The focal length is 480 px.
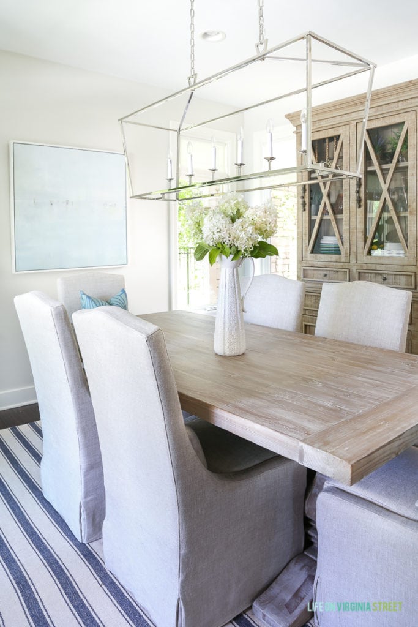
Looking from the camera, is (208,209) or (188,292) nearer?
(208,209)

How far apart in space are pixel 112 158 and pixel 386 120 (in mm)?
2149

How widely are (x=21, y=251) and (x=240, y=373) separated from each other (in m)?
2.42

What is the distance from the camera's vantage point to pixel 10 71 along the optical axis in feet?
11.3

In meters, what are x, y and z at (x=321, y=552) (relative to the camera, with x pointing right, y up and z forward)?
(0.32, -0.69, 1.38)

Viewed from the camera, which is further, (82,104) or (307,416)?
(82,104)

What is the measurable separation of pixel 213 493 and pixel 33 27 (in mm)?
3063

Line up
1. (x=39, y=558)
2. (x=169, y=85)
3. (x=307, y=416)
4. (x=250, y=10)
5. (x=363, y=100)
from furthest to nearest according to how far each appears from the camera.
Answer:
1. (x=169, y=85)
2. (x=363, y=100)
3. (x=250, y=10)
4. (x=39, y=558)
5. (x=307, y=416)

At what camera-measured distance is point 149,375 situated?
121 cm

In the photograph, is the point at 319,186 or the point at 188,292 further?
the point at 188,292

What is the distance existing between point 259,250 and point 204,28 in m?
1.99

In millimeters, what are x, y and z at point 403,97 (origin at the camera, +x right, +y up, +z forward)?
(1334, 1479, 3289)

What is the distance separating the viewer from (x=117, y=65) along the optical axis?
3729 millimetres

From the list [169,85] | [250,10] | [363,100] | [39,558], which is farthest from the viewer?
[169,85]

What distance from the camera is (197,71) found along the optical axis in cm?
388

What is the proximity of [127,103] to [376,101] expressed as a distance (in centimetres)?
202

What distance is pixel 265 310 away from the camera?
2850 mm

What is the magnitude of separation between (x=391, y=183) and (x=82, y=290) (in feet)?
7.67

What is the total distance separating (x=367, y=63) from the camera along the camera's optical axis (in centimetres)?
189

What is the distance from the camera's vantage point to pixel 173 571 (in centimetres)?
136

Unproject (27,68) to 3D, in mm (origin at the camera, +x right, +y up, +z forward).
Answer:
(-1324, 1791, 3506)

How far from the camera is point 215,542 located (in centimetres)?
140

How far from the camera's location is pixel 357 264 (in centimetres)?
368
